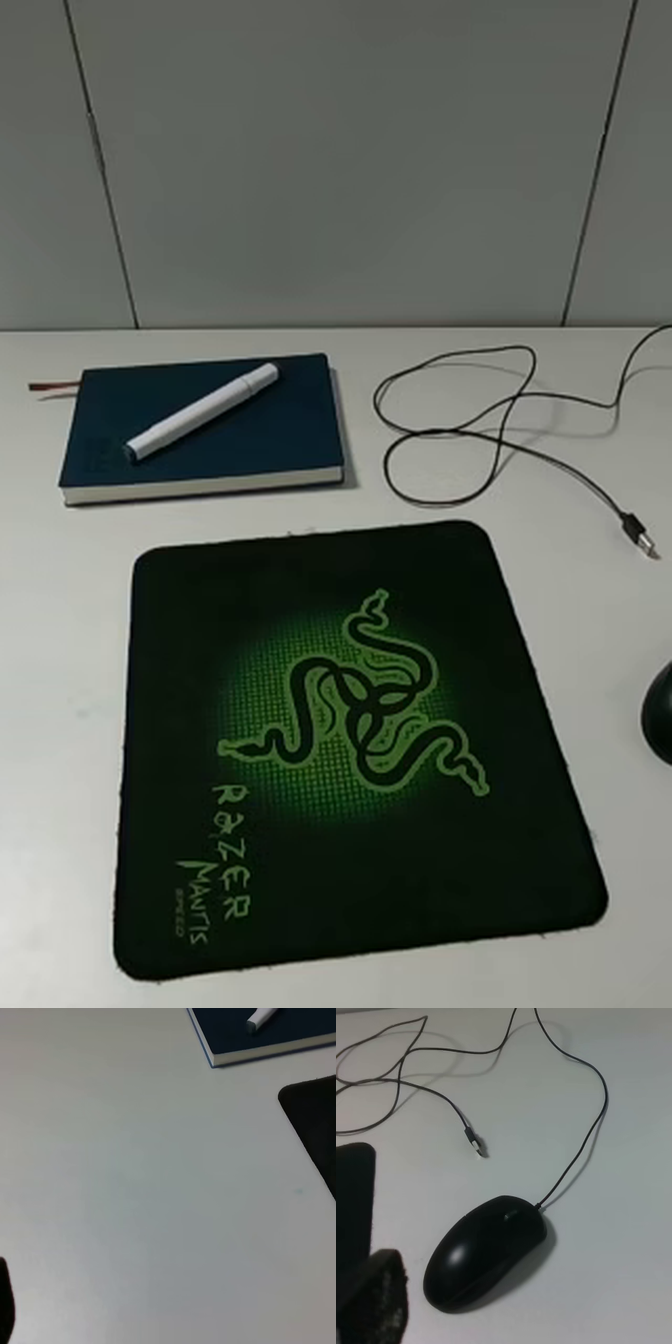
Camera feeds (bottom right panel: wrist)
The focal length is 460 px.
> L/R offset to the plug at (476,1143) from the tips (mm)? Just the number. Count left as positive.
+84
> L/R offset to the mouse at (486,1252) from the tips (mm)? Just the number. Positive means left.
+60
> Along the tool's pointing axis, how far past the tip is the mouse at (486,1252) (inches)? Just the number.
8.4
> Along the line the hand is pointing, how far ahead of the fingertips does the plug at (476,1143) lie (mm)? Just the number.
346
